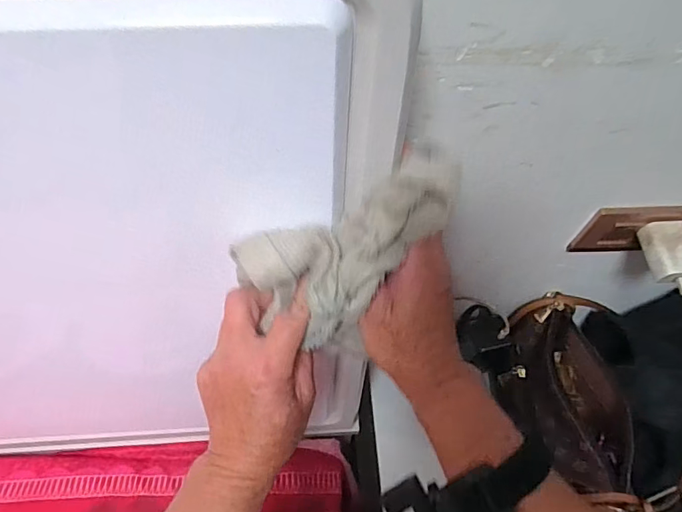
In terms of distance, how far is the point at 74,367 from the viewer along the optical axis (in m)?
0.756

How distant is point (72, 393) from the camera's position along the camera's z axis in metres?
0.741

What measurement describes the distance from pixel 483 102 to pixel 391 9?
0.172m

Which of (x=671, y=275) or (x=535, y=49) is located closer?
(x=535, y=49)

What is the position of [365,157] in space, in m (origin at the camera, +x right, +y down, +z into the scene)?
(0.014, -0.056, 0.277)

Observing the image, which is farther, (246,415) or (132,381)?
(132,381)

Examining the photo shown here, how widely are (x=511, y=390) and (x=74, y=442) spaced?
23.56 inches

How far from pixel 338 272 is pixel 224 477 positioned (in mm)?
158

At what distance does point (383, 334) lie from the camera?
12.10 inches

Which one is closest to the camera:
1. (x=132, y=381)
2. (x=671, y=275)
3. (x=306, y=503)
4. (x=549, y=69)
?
(x=549, y=69)

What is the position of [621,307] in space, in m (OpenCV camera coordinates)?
(0.417, 0.079, 0.716)

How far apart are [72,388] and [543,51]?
78.4 centimetres

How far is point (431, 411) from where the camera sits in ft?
0.979

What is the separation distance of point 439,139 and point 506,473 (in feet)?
0.800

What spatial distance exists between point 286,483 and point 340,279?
1.315 ft

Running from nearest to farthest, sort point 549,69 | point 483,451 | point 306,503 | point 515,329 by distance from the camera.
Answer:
point 483,451 → point 549,69 → point 306,503 → point 515,329

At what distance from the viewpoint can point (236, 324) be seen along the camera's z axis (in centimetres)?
32.3

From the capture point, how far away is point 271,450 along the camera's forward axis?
31.6cm

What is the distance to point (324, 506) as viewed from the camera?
1.971 ft

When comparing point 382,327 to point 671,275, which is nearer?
point 382,327

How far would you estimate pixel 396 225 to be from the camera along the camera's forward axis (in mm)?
284

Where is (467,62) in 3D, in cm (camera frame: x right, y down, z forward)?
(8.5, -13.1, 33.5)

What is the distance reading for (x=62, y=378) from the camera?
29.30 inches
